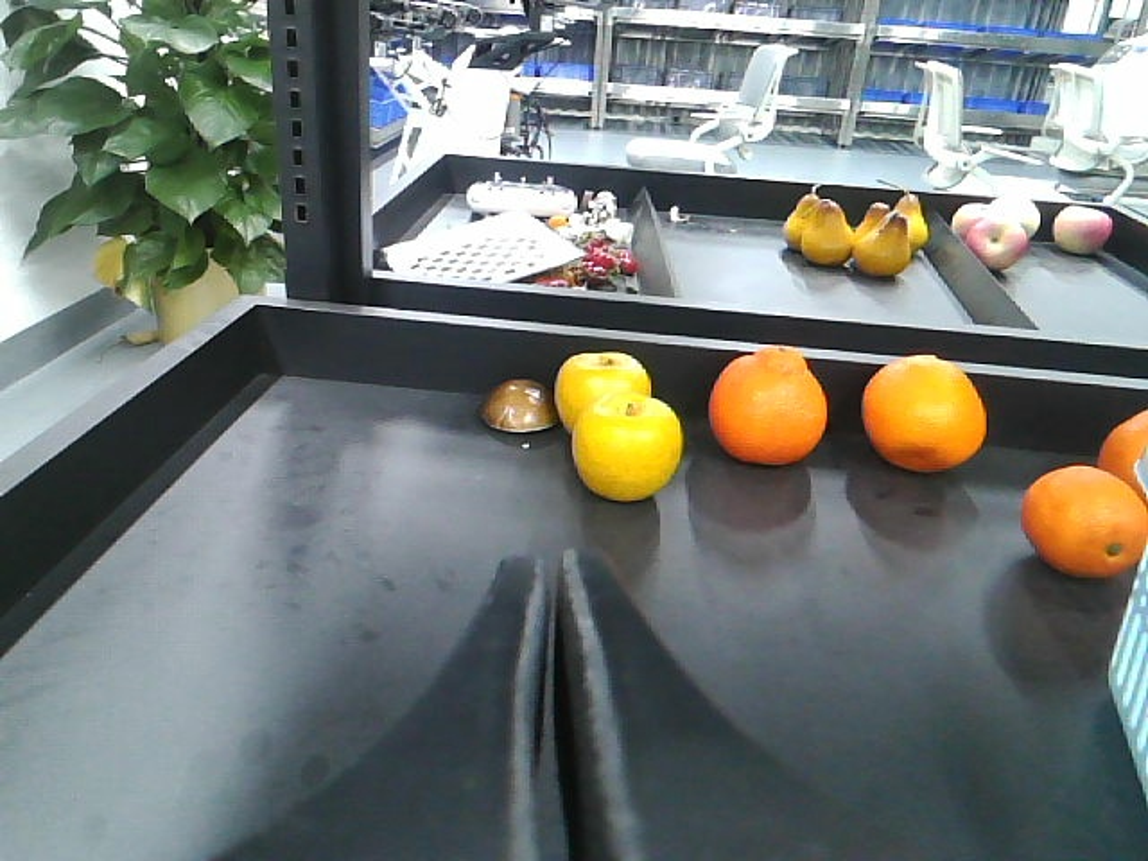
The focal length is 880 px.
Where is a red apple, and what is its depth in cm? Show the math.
Location: (998, 241)
Opposite edges: (979, 221), (1017, 259)
Apparent size = √((1017 - 979)² + (259 - 221)²) = 54 px
Physical size ≈ 8.6 cm
Distance from the camera = focal length · physical size / apparent size = 880 · 8.6 / 54 = 140.1 cm
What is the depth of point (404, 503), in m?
0.656
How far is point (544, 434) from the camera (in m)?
0.776
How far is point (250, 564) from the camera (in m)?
0.572
